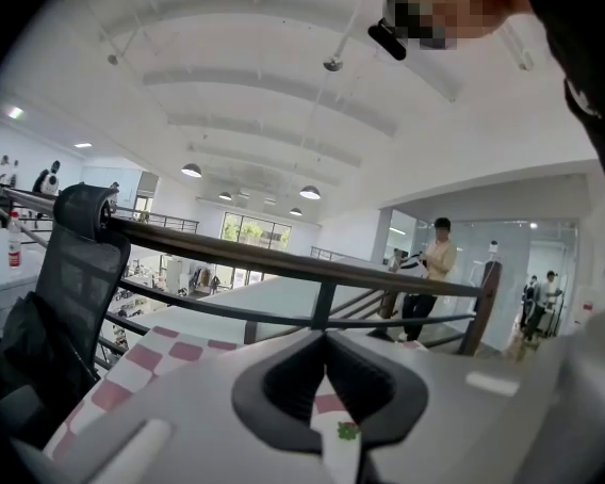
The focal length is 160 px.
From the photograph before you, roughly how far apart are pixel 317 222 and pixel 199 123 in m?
4.54

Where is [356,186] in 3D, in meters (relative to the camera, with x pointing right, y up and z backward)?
(1.393, 1.494, -3.991)

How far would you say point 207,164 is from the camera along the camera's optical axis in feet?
15.43

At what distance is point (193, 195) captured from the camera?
5.12 m

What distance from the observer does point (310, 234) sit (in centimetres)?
551.1

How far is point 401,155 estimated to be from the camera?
2.39 metres

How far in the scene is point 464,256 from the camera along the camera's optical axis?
97.82 inches

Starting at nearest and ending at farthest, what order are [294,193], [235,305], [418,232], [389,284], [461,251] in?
1. [389,284]
2. [235,305]
3. [461,251]
4. [418,232]
5. [294,193]

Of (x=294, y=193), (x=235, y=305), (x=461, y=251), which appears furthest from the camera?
(x=294, y=193)

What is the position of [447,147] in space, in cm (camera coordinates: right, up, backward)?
(182.5, 126.5, -143.9)

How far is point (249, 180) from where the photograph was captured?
5350 millimetres

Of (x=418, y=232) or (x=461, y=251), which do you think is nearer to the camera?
(x=461, y=251)

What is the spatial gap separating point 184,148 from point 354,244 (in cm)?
547.4

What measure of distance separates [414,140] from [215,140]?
460.0cm

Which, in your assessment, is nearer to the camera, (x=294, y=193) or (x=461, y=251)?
(x=461, y=251)

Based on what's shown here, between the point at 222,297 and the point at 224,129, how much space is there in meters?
3.73

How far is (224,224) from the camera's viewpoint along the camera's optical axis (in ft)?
17.07

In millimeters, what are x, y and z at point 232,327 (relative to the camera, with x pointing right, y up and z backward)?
(-726, -860, -1461)

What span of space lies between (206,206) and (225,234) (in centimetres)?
123.9

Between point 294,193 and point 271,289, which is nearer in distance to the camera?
point 271,289

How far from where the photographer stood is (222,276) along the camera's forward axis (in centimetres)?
540.3

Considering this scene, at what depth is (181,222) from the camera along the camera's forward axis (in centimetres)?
455.7

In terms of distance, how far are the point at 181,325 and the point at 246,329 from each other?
62.9 cm
